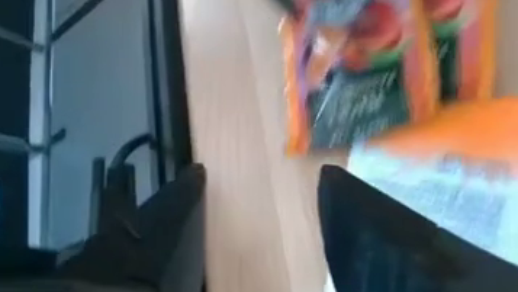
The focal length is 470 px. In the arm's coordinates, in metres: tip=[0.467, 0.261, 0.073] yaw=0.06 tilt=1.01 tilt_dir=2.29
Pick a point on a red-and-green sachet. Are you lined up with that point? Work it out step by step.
Red-and-green sachet: at (383, 37)
Spot straight below the gripper: (416, 230)
Error right in the image ≈ 0.000 m
Error up in the image ≈ 0.074 m
Image right, in the arm's axes = (cos(yaw), sin(yaw)) = (cos(0.06), sin(0.06)) = (0.998, 0.060)
Image up, in the arm's axes = (-sin(yaw), cos(yaw)) = (-0.060, 0.998)
Move = error right × image right + error up × image up = 0.000 × (0.998, 0.060) + 0.074 × (-0.060, 0.998) = (-0.004, 0.074) m
Target = tip + move = (0.467, 0.261) + (-0.004, 0.074) = (0.463, 0.335) m
Distance to move = √((-0.004)² + 0.074²) = 0.074 m
Lined up (within 0.02 m)? 0.074 ≥ 0.02, so no
